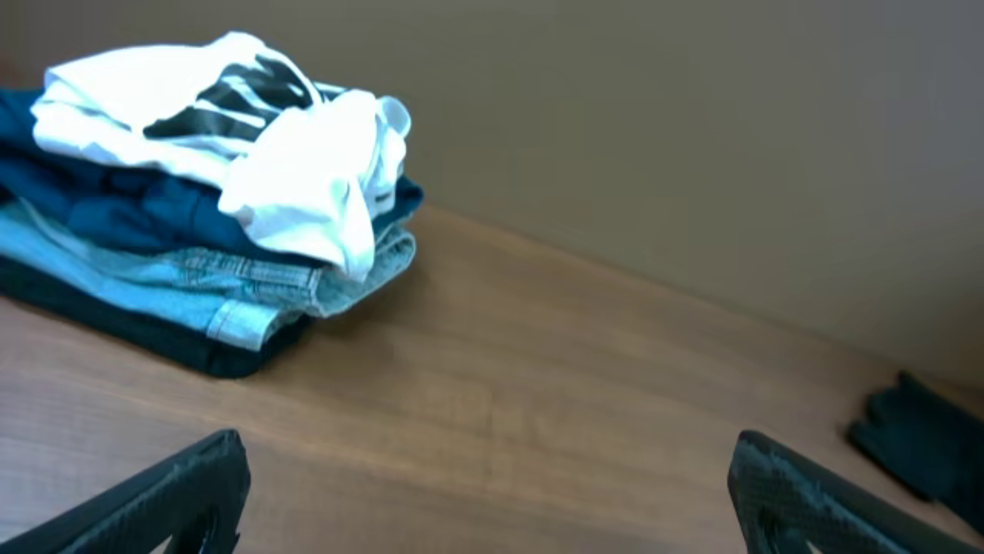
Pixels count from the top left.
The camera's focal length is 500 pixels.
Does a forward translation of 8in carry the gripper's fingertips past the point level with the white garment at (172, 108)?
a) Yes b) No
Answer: b
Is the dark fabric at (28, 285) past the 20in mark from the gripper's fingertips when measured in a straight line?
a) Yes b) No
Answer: b
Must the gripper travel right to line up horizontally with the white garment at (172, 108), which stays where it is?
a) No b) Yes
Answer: a
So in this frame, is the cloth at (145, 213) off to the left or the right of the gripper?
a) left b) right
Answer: a
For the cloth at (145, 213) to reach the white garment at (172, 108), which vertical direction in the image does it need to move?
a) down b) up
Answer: b
